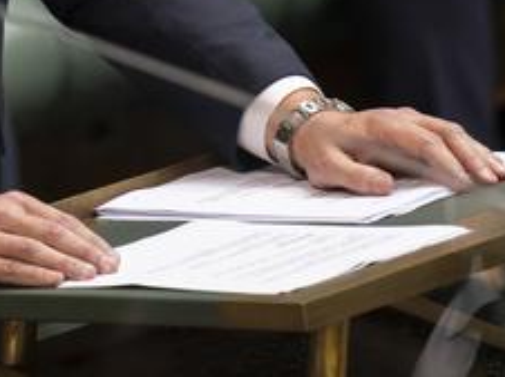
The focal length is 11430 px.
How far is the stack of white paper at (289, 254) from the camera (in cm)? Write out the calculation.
Edge pixels: (63, 285), (465, 229)
Physical size ≈ 26.2 cm
Apparent size = √((465 - 63)² + (285 - 229)²) = 406 px
Distance from the camera = focal length × physical size / apparent size = 11430 × 26.2 / 406 = 737.6 cm
